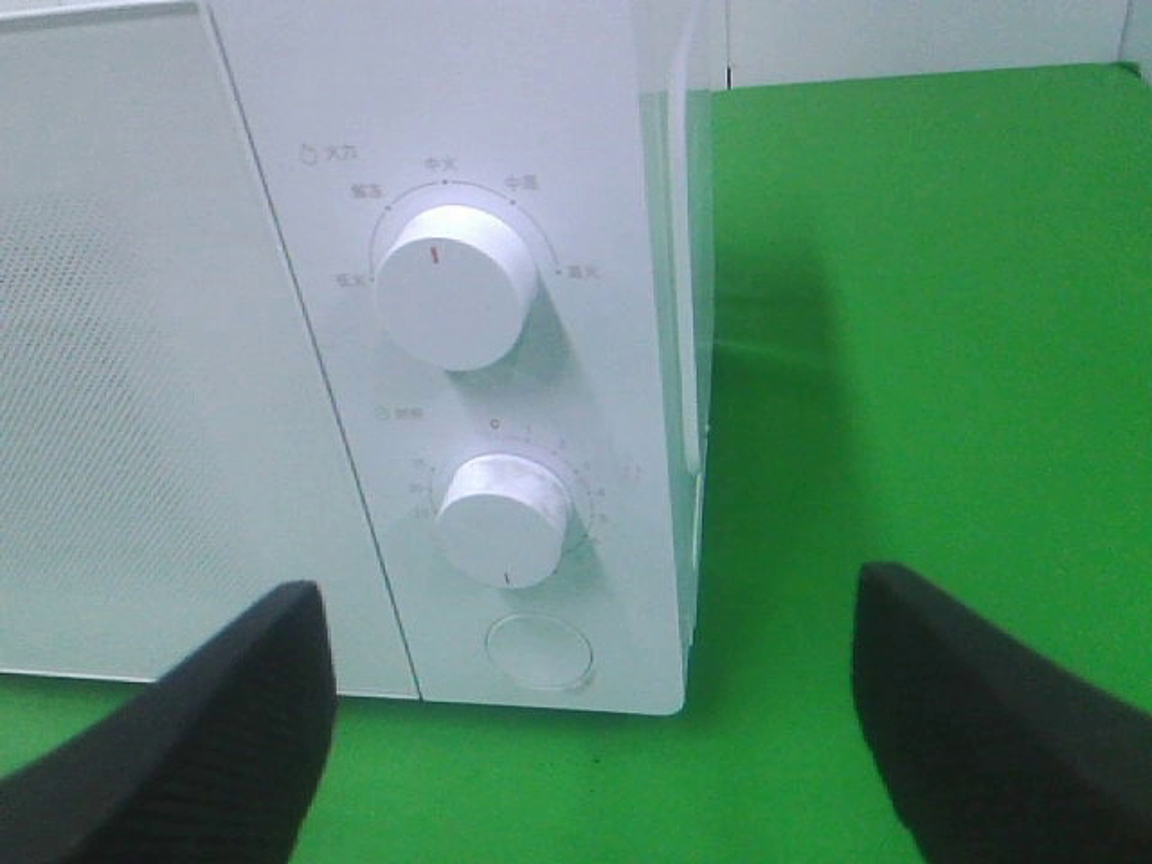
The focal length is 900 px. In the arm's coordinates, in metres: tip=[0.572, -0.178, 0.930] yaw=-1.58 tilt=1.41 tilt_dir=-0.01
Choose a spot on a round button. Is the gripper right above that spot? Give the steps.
Round button: pixel (537, 654)
Spot straight below the gripper: below the image
Error right in the image ≈ -0.011 m
Error up in the image ≈ 0.121 m
Image right, in the arm's axes = (cos(yaw), sin(yaw)) = (cos(-1.58), sin(-1.58)) = (-0.009, -1.000)
Image up, in the arm's axes = (-sin(yaw), cos(yaw)) = (1.000, -0.009)
Move = error right * image right + error up * image up = -0.011 * (-0.009, -1.000) + 0.121 * (1.000, -0.009) = (0.121, 0.010) m
New position = tip + move = (0.572, -0.178) + (0.121, 0.010) = (0.693, -0.168) m
Distance to move = sqrt(0.121^2 + 0.010^2) = 0.121 m
Lined up (within 0.02 m)? 0.121 >= 0.02, so no
